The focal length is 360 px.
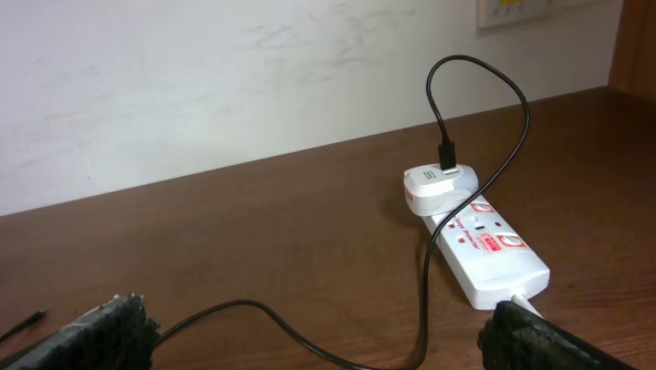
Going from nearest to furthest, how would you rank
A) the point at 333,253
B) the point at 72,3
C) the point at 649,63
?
the point at 333,253
the point at 72,3
the point at 649,63

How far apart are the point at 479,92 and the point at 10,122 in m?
0.759

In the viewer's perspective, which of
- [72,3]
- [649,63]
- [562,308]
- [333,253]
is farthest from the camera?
[649,63]

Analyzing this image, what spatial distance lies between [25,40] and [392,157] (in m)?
0.554

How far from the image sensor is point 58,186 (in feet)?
1.969

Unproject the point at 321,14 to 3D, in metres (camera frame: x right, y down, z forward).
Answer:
(-0.010, -0.252, 0.530)

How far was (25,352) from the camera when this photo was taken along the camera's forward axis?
0.063 metres

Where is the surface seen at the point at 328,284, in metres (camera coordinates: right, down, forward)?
(0.000, 0.094, 0.342)

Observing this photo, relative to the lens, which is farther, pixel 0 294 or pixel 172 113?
pixel 172 113

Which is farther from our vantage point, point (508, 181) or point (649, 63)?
point (649, 63)

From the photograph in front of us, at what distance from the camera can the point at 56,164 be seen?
582 millimetres

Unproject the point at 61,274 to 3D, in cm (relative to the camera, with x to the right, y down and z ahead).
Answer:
(-32.8, 10.9, 43.1)

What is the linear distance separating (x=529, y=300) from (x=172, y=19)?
55.3 cm

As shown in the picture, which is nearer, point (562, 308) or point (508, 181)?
point (562, 308)

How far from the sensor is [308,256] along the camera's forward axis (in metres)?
0.382

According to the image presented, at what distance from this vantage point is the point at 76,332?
0.228ft

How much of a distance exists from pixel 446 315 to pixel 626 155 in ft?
1.110

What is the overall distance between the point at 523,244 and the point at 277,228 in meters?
0.262

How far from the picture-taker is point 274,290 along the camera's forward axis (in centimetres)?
34.6

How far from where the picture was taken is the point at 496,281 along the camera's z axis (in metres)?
0.279

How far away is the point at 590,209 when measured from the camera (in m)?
0.368

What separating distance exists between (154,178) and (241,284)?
35.1 centimetres

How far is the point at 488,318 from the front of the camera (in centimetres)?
28.1
